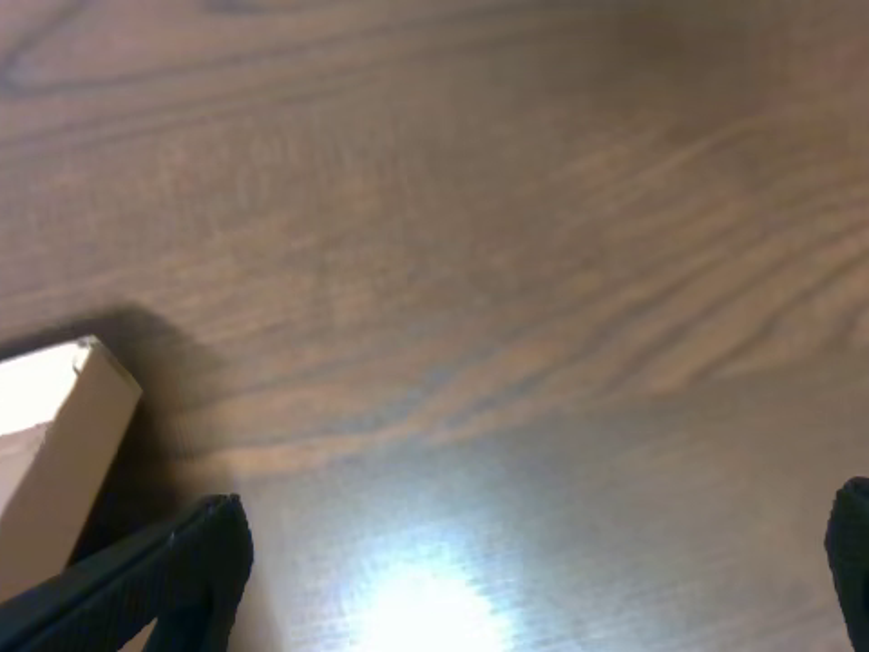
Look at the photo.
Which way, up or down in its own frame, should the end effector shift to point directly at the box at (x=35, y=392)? down
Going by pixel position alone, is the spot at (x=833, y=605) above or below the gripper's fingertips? below
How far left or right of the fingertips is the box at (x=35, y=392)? 9.8 inches left
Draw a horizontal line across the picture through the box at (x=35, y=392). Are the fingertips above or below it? below
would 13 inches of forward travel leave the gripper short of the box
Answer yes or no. no
